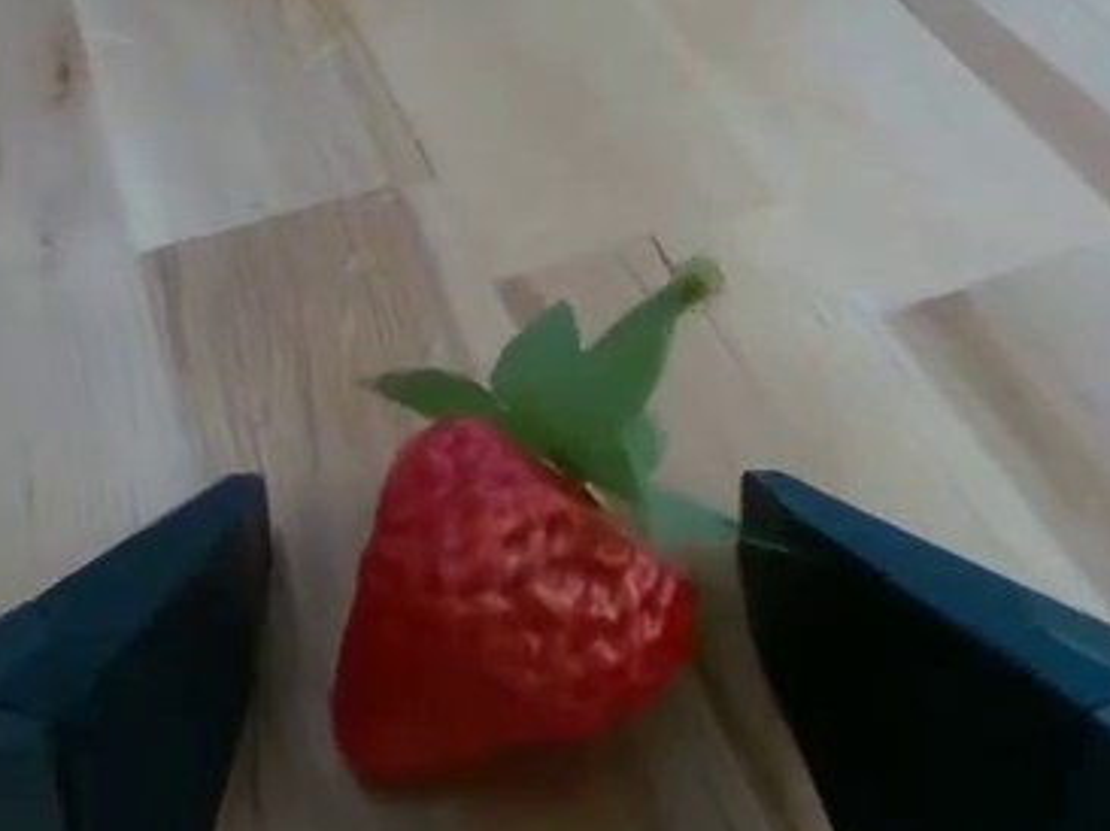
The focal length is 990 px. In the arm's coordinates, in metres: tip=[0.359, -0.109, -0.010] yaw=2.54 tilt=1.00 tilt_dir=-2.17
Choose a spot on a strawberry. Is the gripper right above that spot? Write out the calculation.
Strawberry: at (511, 595)
Going straight down, the gripper lands at: (514, 516)
Offset right in the picture ≈ -0.003 m
Offset up in the picture ≈ -0.018 m
Picture right, in the arm's axes = (cos(yaw), sin(yaw)) = (cos(2.54), sin(2.54)) = (-0.824, 0.566)
Picture up, in the arm's axes = (-sin(yaw), cos(yaw)) = (-0.566, -0.824)
Move = offset right × picture right + offset up × picture up = -0.003 × (-0.824, 0.566) + (-0.018) × (-0.566, -0.824) = (0.013, 0.013) m
Target = tip + move = (0.359, -0.109) + (0.013, 0.013) = (0.372, -0.096) m
Distance to move = √(0.013² + 0.013²) = 0.018 m
Lined up (within 0.02 m)? 0.018 < 0.02, so yes
